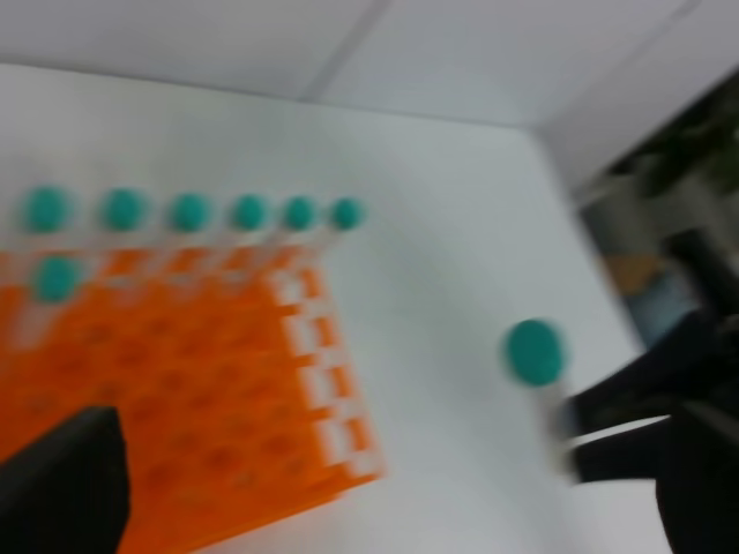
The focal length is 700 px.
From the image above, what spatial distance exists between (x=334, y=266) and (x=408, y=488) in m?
0.180

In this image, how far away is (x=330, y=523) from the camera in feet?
1.441

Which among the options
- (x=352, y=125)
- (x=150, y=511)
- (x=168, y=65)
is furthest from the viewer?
(x=352, y=125)

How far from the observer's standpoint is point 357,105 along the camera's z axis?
0.676 m

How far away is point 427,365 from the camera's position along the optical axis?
1.831ft

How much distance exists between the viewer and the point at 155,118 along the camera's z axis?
0.546 m

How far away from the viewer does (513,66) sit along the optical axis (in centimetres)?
70.7

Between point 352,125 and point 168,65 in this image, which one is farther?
point 352,125

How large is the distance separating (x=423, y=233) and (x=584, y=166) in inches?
16.82

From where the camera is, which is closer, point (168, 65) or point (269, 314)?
point (269, 314)

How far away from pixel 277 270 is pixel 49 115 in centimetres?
20.1

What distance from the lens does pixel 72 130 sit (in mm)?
499

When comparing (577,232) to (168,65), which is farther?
(577,232)

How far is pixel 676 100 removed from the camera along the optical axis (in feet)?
2.922

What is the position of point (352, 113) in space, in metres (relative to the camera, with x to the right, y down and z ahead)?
(-0.016, -0.154, 0.681)

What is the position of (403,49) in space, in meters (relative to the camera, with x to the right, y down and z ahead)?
(0.030, -0.199, 0.626)

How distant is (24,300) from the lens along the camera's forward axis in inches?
15.33

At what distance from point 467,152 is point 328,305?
11.71 inches

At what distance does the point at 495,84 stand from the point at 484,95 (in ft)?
0.053

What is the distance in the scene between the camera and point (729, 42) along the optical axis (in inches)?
31.78

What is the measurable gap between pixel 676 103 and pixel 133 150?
2.258 ft

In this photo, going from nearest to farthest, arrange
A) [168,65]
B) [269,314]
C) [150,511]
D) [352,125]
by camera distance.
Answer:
[150,511] → [269,314] → [168,65] → [352,125]

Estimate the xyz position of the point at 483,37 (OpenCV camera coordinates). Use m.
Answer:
(0.105, -0.217, 0.651)
